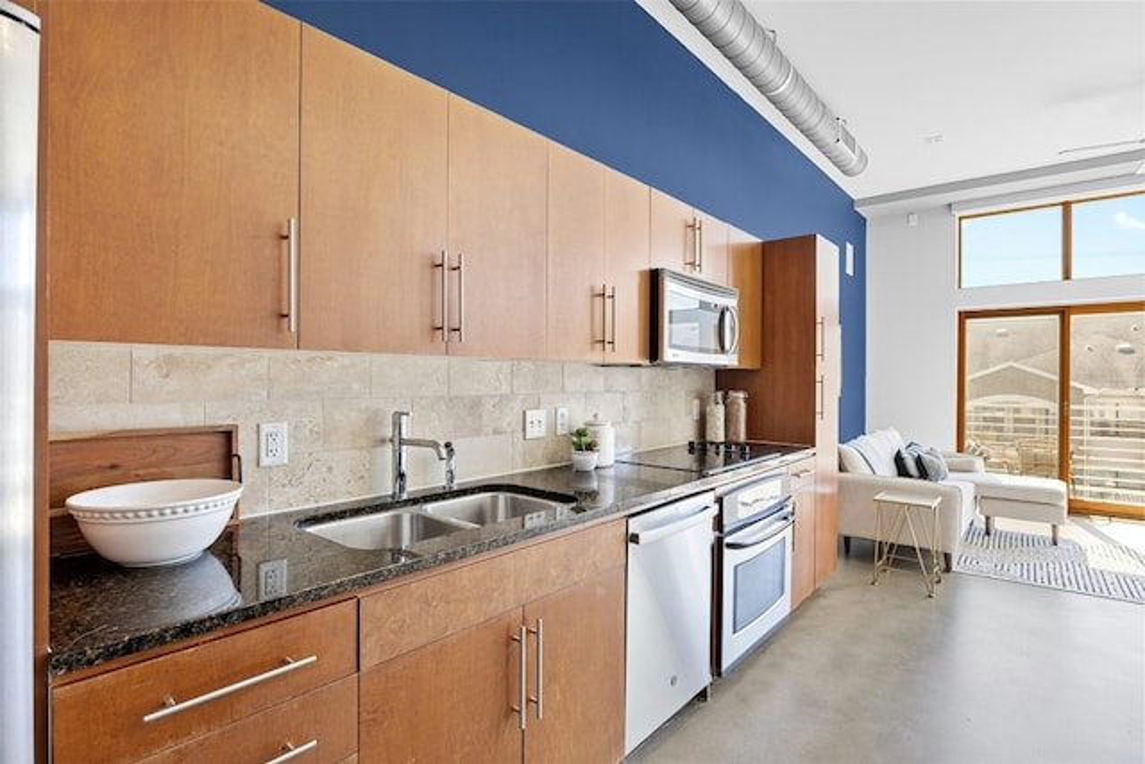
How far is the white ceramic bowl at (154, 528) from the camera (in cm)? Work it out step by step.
Edges: (66, 508), (243, 490)
Actual size ≈ 34.2 cm
Size in the image = √((243 - 66)² + (508 - 490)²) = 178 px
Focal length ≈ 600 px
Depth = focal length × actual size / size in the image = 600 × 34.2 / 178 = 115.3 cm
